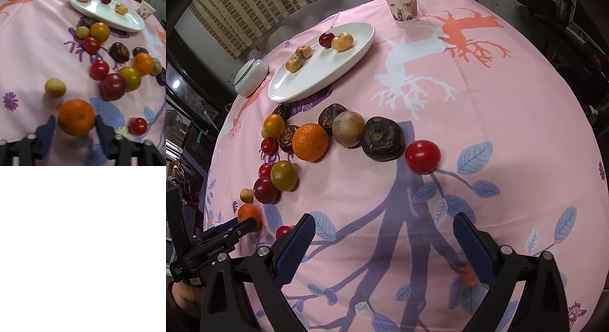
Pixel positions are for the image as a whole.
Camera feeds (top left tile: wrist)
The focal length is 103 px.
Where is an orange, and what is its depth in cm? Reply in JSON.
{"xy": [77, 117], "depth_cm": 10.4}
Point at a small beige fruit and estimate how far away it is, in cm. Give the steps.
Location: (55, 88)
Edges: (45, 82), (64, 94)
Span in the image = √((64 - 45)² + (94 - 82)²) = 22 px
Real span ≈ 2.9 cm
Depth = focal length × real span / span in the image = 103 × 2.9 / 22 = 13.6 cm
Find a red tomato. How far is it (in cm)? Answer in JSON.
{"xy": [138, 126], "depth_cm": 12.9}
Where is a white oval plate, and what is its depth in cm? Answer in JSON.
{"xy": [108, 16], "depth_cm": 23.1}
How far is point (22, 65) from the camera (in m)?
0.147
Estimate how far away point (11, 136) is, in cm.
11.2
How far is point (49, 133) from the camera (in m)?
0.088
